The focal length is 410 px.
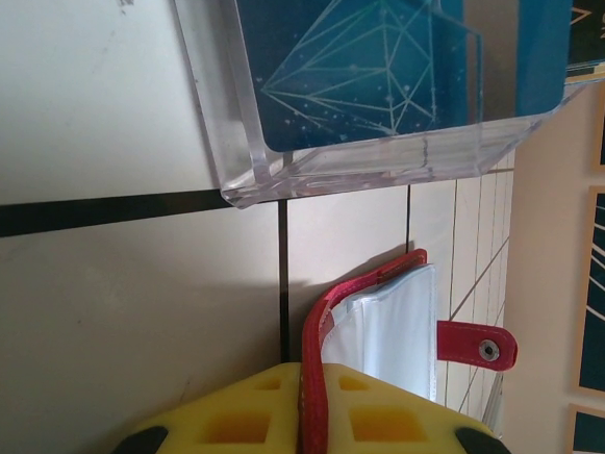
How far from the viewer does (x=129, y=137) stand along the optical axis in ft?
0.21

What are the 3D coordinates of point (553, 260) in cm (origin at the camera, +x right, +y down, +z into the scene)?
(39.1, 5.3, 63.4)

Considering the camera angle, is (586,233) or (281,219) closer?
(281,219)

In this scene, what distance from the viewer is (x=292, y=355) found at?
11.1cm

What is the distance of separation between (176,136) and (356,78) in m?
0.03

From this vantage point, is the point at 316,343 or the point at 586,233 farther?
the point at 586,233

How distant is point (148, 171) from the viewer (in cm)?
6.8

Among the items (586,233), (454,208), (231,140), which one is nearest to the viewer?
(231,140)

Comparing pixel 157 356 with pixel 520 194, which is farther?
pixel 520 194

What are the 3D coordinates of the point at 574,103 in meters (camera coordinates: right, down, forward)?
(0.400, -0.181, 0.599)

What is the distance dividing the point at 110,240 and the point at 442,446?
0.06 m

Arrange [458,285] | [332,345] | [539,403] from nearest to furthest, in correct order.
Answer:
[332,345] → [458,285] → [539,403]

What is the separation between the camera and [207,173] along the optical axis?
0.08 metres

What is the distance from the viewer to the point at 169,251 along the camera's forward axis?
0.07 metres

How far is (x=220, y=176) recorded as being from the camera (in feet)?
0.27

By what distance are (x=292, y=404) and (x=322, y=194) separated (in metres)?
0.06

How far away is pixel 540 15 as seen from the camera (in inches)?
2.68

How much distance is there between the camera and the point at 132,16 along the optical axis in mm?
64

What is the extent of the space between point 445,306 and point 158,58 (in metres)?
0.25

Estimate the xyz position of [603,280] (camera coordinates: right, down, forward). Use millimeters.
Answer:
(452, 80, 608)

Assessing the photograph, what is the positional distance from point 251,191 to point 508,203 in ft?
1.89

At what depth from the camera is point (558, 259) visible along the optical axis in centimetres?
63.1

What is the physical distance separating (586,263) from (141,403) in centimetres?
71.3
